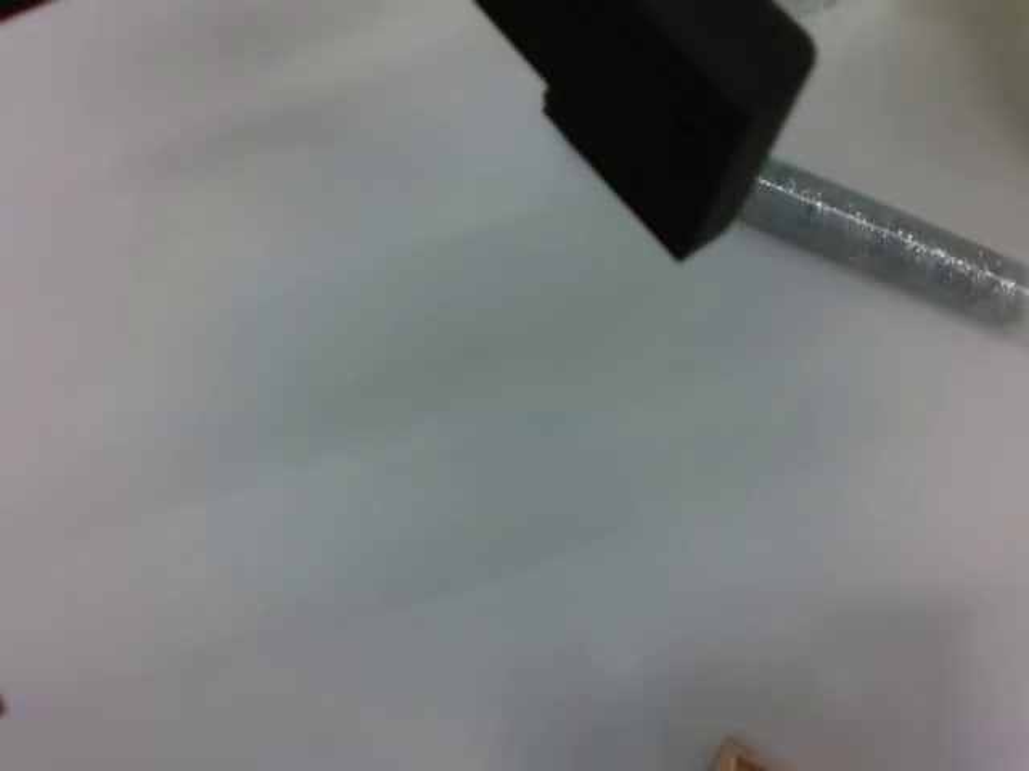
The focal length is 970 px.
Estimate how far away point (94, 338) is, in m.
0.236
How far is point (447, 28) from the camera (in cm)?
25.7
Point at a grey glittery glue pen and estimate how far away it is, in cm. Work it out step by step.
Pixel: (795, 204)
Edges: (876, 275), (902, 212)
Span in pixels = √((902 − 876)² + (275 − 212)²) = 68 px
Actual span ≈ 1.4 cm
Distance = focal length × actual span / span in pixels = 970 × 1.4 / 68 = 20.0 cm
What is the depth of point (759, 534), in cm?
20.7
